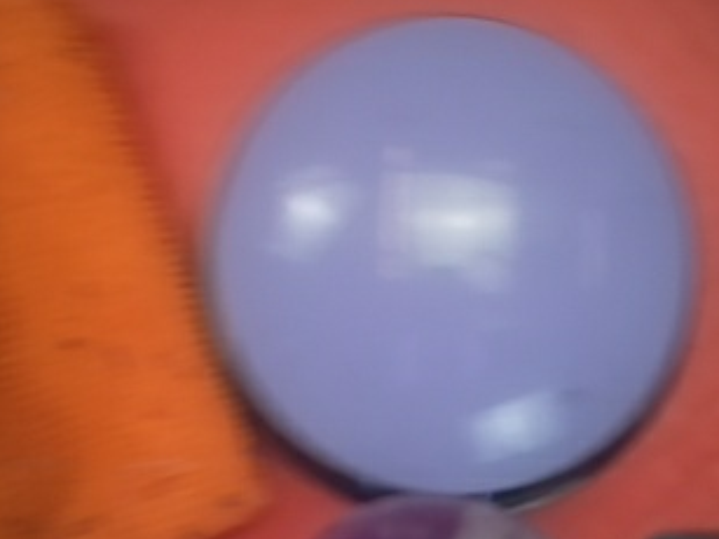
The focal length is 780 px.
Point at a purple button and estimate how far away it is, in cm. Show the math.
Location: (453, 254)
Edge pixels: (212, 249), (692, 266)
Span in the image = √((692 − 212)² + (266 − 249)²) = 480 px
Actual span ≈ 6.9 cm
Depth = focal length × actual span / span in the image = 780 × 6.9 / 480 = 11.2 cm
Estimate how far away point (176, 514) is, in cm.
13.3
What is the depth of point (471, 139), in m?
0.107
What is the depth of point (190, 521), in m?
0.134
